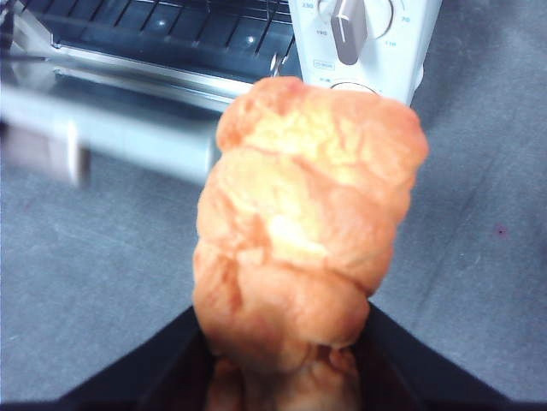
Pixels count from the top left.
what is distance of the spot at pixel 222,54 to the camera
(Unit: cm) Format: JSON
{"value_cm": 37.1}
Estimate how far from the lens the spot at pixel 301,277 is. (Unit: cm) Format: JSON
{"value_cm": 8.1}
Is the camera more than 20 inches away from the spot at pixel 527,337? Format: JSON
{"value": false}
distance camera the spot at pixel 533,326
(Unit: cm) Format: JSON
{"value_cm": 26.2}
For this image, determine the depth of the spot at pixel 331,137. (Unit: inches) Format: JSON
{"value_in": 3.4}
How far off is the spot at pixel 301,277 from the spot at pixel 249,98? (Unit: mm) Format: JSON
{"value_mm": 45}
